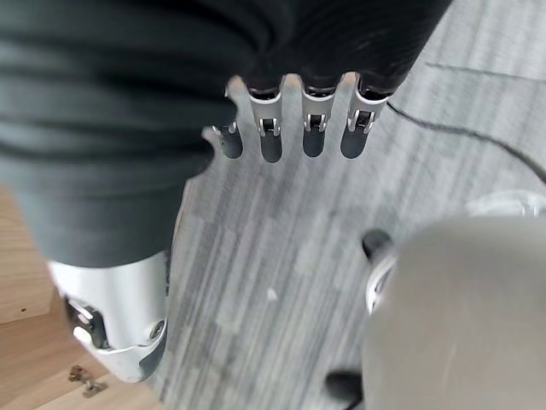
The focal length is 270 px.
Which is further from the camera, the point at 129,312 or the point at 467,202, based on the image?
the point at 467,202

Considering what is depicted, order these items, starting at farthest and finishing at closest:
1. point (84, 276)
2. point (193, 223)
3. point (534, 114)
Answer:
1. point (193, 223)
2. point (534, 114)
3. point (84, 276)

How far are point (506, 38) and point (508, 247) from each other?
62.8 cm

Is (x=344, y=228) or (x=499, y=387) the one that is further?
(x=344, y=228)

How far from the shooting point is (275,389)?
0.653 metres

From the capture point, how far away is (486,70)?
0.523 metres

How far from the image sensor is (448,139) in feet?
1.785

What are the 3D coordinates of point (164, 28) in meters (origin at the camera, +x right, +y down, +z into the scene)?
(-0.016, -0.031, 0.044)

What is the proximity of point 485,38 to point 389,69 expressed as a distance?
2.198 feet

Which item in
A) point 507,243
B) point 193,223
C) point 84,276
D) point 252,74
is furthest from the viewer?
point 193,223

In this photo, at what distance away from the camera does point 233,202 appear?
2.296 feet

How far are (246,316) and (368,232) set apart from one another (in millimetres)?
360

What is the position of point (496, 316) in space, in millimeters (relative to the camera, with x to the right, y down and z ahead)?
(108, 45, 123)

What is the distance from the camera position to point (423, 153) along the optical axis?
557mm

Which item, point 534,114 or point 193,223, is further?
point 193,223

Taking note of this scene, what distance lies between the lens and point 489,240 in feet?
0.471

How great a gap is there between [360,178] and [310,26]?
574 millimetres

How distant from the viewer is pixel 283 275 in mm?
649

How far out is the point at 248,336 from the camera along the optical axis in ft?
2.229

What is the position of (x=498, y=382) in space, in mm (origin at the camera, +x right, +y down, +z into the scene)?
(100, 69, 112)

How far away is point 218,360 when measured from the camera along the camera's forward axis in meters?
0.707

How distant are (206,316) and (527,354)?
0.697 m

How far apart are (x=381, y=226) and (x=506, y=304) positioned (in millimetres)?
483
